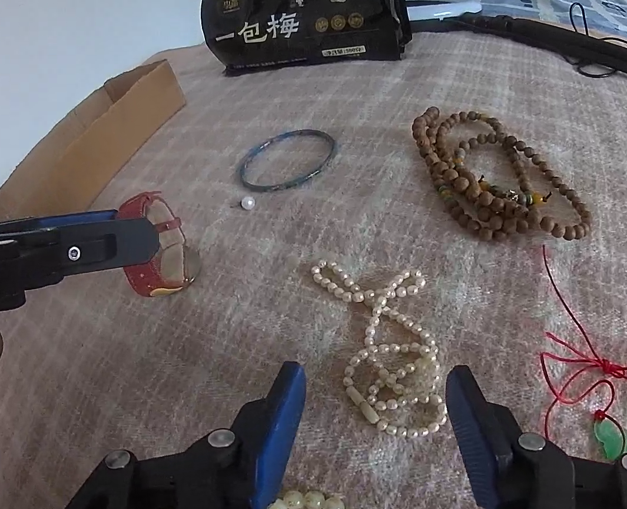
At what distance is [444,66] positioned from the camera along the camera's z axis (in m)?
0.288

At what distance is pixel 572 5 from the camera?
44.1 centimetres

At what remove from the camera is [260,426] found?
8.3cm

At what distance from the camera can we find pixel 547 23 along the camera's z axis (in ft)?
1.098

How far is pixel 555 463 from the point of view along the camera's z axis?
55 millimetres

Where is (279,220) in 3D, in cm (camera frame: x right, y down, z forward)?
(-1.9, -1.9, 20.7)

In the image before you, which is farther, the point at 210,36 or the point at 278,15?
the point at 210,36

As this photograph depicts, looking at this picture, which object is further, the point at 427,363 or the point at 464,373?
the point at 427,363

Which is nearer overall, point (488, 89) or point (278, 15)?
point (488, 89)

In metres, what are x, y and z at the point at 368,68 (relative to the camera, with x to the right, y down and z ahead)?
(0.048, -0.183, 0.320)

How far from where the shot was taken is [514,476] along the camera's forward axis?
59mm

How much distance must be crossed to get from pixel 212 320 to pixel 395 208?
110 millimetres

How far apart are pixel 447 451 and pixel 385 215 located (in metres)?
0.119

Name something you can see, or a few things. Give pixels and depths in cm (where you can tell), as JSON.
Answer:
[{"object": "green pendant", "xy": [613, 441], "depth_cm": 8.5}, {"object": "pearl necklace", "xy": [386, 355]}]

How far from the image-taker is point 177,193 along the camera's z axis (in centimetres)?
26.2

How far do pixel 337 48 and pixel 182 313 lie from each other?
0.302 m

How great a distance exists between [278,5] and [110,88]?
0.272 m

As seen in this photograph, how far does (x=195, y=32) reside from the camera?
728mm
